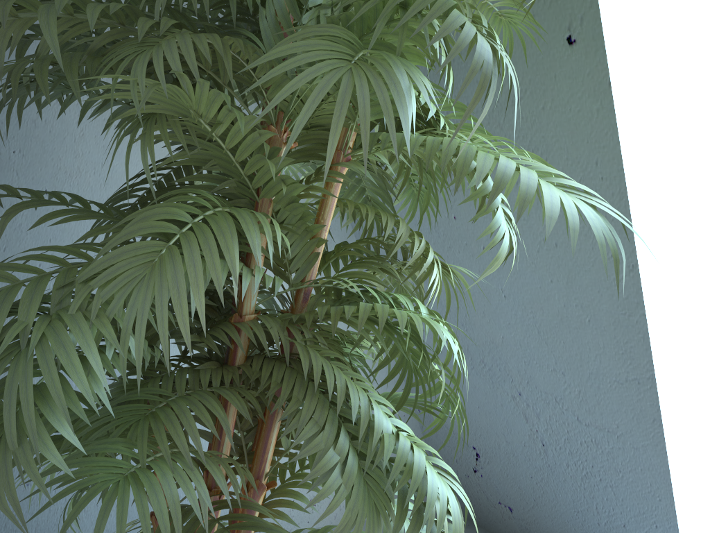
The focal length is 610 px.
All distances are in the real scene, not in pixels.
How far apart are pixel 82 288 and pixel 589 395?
1617mm

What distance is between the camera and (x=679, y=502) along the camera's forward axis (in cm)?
182

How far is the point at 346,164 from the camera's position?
0.89 meters

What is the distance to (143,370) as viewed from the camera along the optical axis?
2.63ft

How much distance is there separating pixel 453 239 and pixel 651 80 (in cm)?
73

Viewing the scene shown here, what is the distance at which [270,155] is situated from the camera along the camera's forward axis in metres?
0.79

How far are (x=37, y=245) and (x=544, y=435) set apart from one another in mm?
1695

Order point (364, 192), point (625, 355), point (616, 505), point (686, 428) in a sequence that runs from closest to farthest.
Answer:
point (364, 192) < point (625, 355) < point (686, 428) < point (616, 505)

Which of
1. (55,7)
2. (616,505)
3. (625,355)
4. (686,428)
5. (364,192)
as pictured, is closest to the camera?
(55,7)

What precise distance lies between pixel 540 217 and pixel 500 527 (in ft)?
5.20

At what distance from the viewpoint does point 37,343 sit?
0.55 meters

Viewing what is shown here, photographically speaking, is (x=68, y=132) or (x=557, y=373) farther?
(x=557, y=373)

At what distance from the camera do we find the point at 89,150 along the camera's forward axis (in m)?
1.74

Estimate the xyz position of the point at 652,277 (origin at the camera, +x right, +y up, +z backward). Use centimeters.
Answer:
(75, -3, -156)

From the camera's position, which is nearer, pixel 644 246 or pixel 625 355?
pixel 644 246

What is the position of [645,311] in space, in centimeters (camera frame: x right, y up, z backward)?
(73, -11, -155)

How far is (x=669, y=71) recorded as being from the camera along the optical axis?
1.49 m

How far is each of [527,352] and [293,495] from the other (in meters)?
1.19

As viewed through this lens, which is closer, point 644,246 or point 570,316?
point 644,246

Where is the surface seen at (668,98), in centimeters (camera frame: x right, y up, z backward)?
(76, 41, -150)

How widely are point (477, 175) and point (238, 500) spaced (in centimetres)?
45

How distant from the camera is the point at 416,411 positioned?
268 centimetres

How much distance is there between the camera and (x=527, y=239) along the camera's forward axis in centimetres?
173
